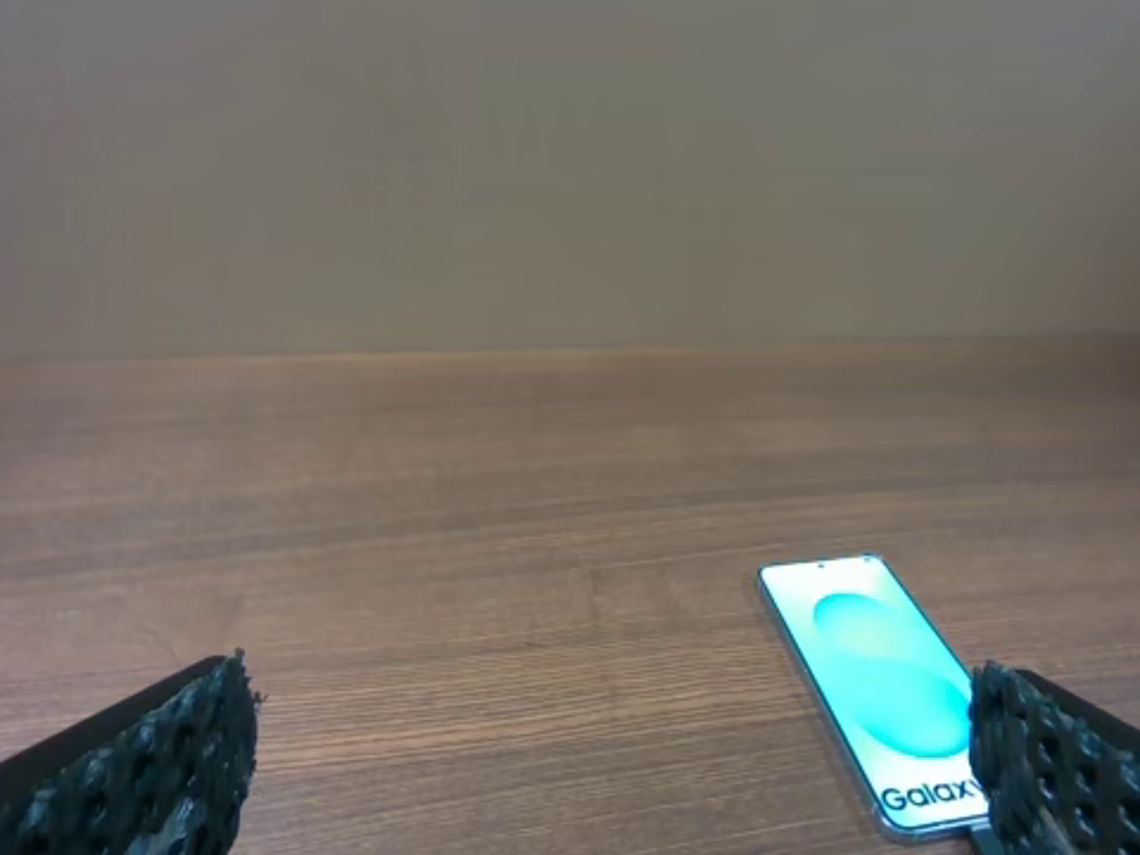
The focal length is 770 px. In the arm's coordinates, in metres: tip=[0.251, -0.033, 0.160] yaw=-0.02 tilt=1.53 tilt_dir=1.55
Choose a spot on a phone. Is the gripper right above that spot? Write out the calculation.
Phone: pixel (877, 689)
Going straight down, the gripper lands: below the picture
Error right in the picture ≈ 0.115 m
Error up in the picture ≈ 0.161 m
Picture right, in the arm's axes = (cos(yaw), sin(yaw)) = (cos(-0.02), sin(-0.02)) = (1.000, -0.020)
Picture up, in the arm's axes = (-sin(yaw), cos(yaw)) = (0.020, 1.000)
Move = error right × picture right + error up × picture up = 0.115 × (1.000, -0.020) + 0.161 × (0.020, 1.000) = (0.118, 0.159) m
New position = tip + move = (0.251, -0.033) + (0.118, 0.159) = (0.369, 0.126) m
Distance to move = √(0.118² + 0.159²) = 0.198 m
Lined up (within 0.02 m)? 0.198 ≥ 0.02, so no
